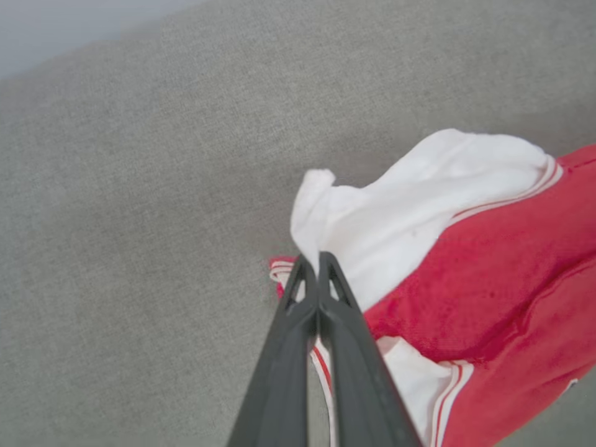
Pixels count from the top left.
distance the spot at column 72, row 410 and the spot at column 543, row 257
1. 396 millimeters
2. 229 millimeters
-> 1
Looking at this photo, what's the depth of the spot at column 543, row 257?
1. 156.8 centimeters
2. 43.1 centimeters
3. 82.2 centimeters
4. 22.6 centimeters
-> 4
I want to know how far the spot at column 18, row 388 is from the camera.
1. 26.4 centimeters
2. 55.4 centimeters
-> 1
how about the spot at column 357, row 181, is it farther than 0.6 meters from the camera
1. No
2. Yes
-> 1
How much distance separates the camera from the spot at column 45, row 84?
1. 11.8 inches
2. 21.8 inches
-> 1
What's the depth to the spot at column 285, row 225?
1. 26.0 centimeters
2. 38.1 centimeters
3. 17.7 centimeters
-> 1
